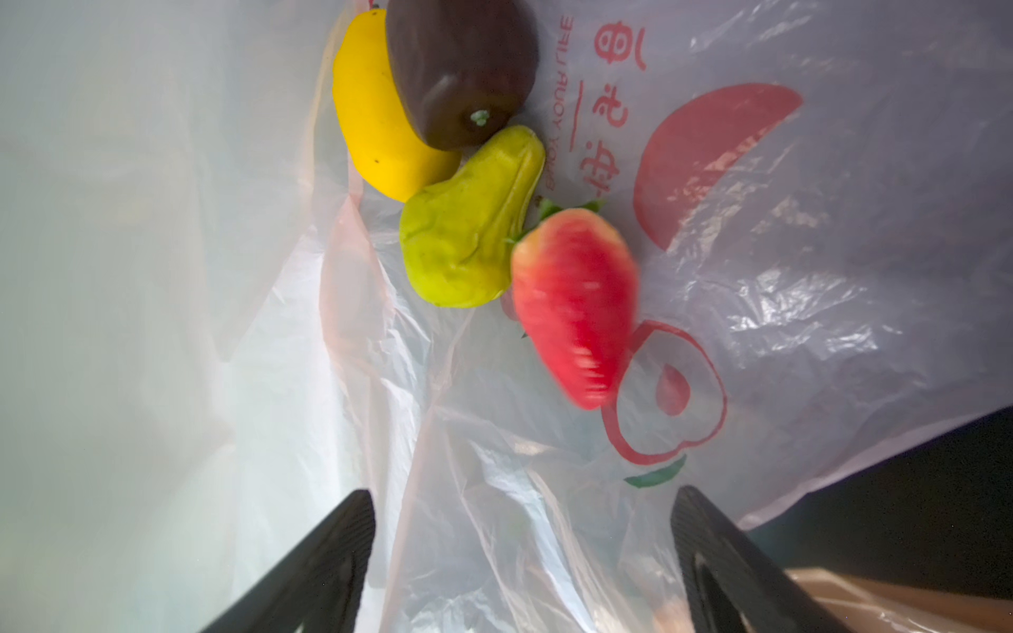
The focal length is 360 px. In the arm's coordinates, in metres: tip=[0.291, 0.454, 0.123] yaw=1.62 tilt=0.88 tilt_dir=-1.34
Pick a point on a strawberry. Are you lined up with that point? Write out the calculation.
Strawberry: at (575, 273)
Where the gripper would land if it went straight down: (695, 344)
Error right in the picture: about -0.033 m
Error up in the picture: about 0.032 m
Picture right, in the arm's axes = (cos(yaw), sin(yaw)) = (cos(1.62), sin(1.62)) = (-0.049, 0.999)
Picture up, in the arm's axes = (-sin(yaw), cos(yaw)) = (-0.999, -0.049)
Move = error right * picture right + error up * picture up = -0.033 * (-0.049, 0.999) + 0.032 * (-0.999, -0.049) = (-0.030, -0.035) m
New position = tip + move = (0.291, 0.454) + (-0.030, -0.035) = (0.261, 0.419) m
Length of the move = sqrt((-0.030)^2 + (-0.035)^2) = 0.046 m
Lined up (within 0.02 m)? 0.046 >= 0.02, so no
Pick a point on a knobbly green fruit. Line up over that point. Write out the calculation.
Knobbly green fruit: at (462, 218)
Where the gripper would land if it went straight down: (695, 344)
Error right in the picture: about -0.097 m
Error up in the picture: about 0.034 m
Picture right, in the arm's axes = (cos(yaw), sin(yaw)) = (cos(1.62), sin(1.62)) = (-0.049, 0.999)
Picture up, in the arm's axes = (-sin(yaw), cos(yaw)) = (-0.999, -0.049)
Move = error right * picture right + error up * picture up = -0.097 * (-0.049, 0.999) + 0.034 * (-0.999, -0.049) = (-0.029, -0.099) m
New position = tip + move = (0.291, 0.454) + (-0.029, -0.099) = (0.262, 0.355) m
Length of the move = sqrt((-0.029)^2 + (-0.099)^2) = 0.103 m
Already lined up (within 0.02 m)? 0.103 >= 0.02, so no
